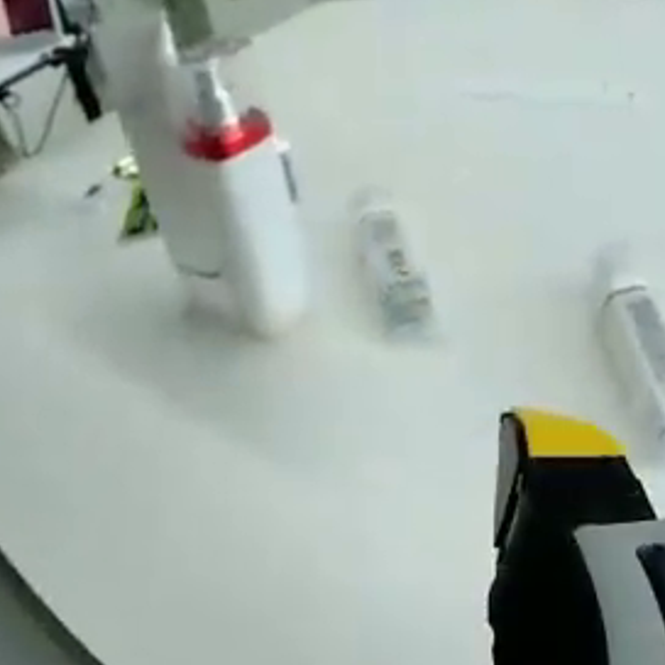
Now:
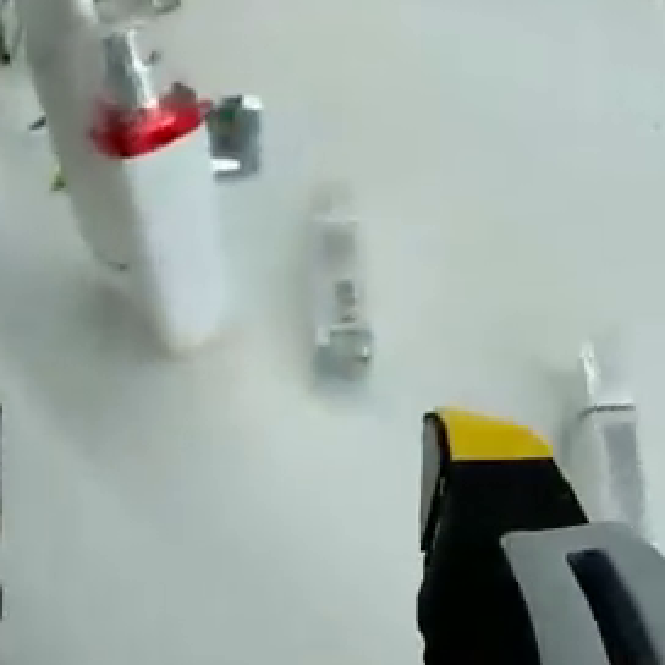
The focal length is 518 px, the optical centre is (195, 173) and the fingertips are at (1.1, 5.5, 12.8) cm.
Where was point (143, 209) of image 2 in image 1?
[236, 205]
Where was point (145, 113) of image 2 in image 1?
[229, 128]
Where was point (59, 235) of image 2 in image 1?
[134, 272]
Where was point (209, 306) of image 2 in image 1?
[295, 287]
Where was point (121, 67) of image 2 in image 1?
[207, 94]
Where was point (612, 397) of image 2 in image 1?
[628, 283]
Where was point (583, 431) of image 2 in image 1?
[610, 315]
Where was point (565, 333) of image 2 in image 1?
[583, 259]
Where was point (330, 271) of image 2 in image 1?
[381, 244]
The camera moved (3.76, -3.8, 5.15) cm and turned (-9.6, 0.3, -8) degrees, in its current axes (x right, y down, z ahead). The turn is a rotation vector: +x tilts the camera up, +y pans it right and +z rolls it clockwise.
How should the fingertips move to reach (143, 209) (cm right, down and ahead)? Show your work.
Same point in image 1: (236, 205)
Lens distortion: small
With the camera's turn undone = (236, 205) rotated by (9.6, -0.3, 8) degrees = (235, 123)
Shift in x = 235 - 143 = 92 px
Pixels from centre = 235 - 195 = 40 px
Depth = (focal length * move right - pixels from centre * move ahead) / shift = (518 * 3.76 - 40 * 5.15) / 92 = (1947.68 - 206) / 92 = 1741.68 / 92 = 18.9 cm
Right of the camera = (x - centre x) * depth / focal length = (143 - 195) * 18.9 / 518 = -1.9 cm
Down from the camera = (y - centre y) * depth / focal length = (209 - 173) * 18.9 / 518 = 1.3 cm
From the fingertips = (right, down, depth) - fingertips = (-1.9, 1.3, 18.9) - (1.1, 5.5, 12.8) = (-3.0, -4.2, 6.1) cm
If I closed now, would that point be between the fingertips? no
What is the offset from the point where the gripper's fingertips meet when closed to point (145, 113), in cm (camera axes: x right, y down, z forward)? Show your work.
Same point in image 1: (229, 128)
Lens distortion: small
With the camera's turn undone = (229, 128) rotated by (9.6, -0.3, 8) degrees = (239, 44)
Shift in x = 239 - 145 = 94 px
Pixels from centre = 239 - 195 = 44 px
Depth = (focal length * move right - pixels from centre * move ahead) / shift = (518 * 3.76 - 44 * 5.15) / 94 = (1947.68 - 226.6) / 94 = 1721.08 / 94 = 18.3 cm
Right of the camera = (x - centre x) * depth / focal length = (145 - 195) * 18.3 / 518 = -1.8 cm
Down from the camera = (y - centre y) * depth / focal length = (113 - 173) * 18.3 / 518 = -2.1 cm
From the fingertips = (right, down, depth) - fingertips = (-1.8, -2.1, 18.3) - (1.1, 5.5, 12.8) = (-2.9, -7.6, 5.5) cm
If I closed now, would that point be between the fingertips? no
